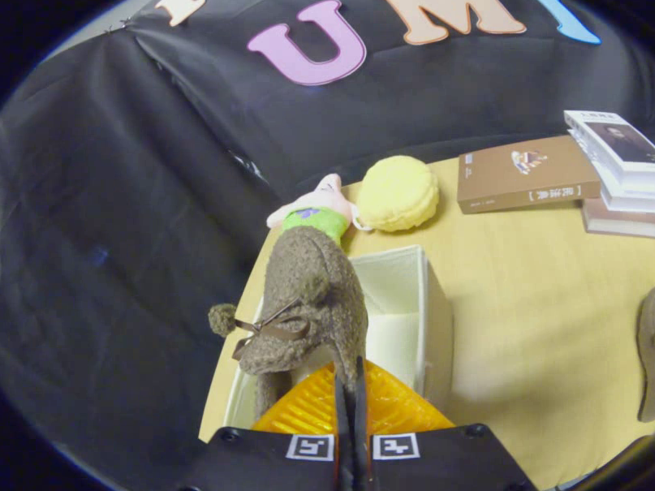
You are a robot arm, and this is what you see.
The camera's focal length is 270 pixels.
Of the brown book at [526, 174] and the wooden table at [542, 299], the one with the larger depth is the brown book.
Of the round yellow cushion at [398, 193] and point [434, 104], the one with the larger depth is point [434, 104].
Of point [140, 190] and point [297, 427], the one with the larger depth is point [140, 190].
